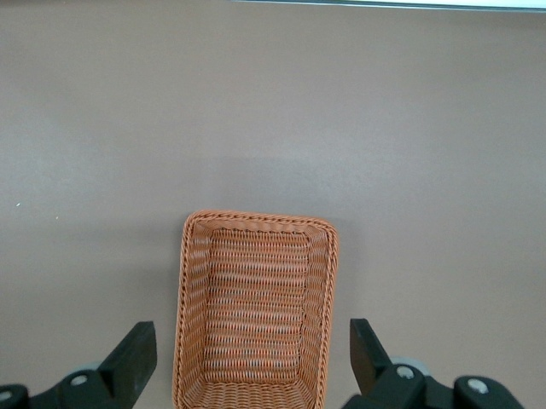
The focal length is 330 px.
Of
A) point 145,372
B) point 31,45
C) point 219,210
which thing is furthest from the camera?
point 31,45

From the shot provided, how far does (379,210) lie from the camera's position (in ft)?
1.896

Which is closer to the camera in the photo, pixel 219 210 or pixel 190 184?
pixel 219 210

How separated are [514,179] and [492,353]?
31.5cm

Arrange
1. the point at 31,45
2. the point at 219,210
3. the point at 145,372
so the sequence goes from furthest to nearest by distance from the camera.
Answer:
the point at 31,45 > the point at 219,210 > the point at 145,372

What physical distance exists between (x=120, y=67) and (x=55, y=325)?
46.5cm

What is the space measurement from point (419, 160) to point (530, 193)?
0.685ft

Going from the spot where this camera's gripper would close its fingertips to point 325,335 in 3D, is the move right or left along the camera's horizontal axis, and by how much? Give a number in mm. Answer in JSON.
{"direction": "right", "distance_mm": 92}

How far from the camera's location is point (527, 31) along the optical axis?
57.0cm

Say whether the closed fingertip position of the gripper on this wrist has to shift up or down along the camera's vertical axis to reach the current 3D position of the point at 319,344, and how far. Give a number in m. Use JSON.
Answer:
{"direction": "down", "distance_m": 0.167}

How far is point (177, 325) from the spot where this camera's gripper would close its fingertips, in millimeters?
402

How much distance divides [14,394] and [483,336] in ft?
2.269

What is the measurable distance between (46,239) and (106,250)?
0.346 ft

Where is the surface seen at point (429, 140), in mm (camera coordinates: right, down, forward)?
(270, -115, 575)

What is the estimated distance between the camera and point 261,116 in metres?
0.569

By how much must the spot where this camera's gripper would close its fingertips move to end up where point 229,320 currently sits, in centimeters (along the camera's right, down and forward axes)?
(-7.0, 14.2, 41.2)

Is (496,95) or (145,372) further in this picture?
(496,95)

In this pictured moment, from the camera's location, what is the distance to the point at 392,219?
579mm

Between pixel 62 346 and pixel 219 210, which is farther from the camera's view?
pixel 62 346

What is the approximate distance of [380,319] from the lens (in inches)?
23.03

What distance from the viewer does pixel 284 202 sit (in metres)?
0.575

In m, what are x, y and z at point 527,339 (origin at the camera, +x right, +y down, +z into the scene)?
(0.455, 0.241, 0.589)

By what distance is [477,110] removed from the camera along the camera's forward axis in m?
0.574

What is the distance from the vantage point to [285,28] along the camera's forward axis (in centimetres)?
56.4

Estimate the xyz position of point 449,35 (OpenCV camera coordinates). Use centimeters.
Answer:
(30.3, -29.7, 56.9)

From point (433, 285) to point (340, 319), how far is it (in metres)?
0.176

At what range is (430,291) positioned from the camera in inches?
23.00
